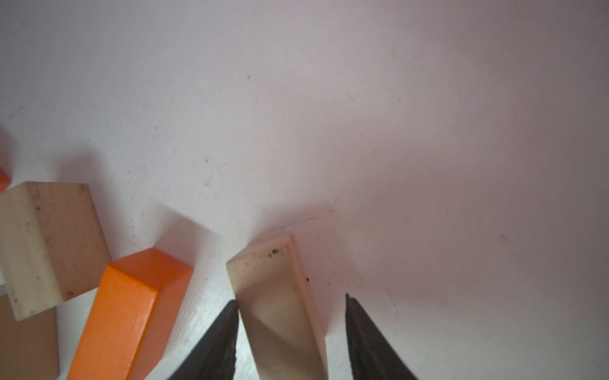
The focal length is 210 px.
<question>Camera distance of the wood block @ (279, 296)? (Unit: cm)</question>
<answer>I'd say 8.6 cm.</answer>
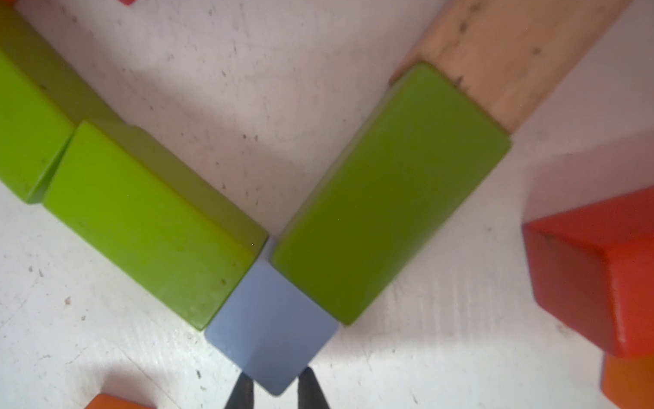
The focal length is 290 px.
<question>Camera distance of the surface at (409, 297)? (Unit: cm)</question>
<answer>I'd say 11.7 cm.</answer>
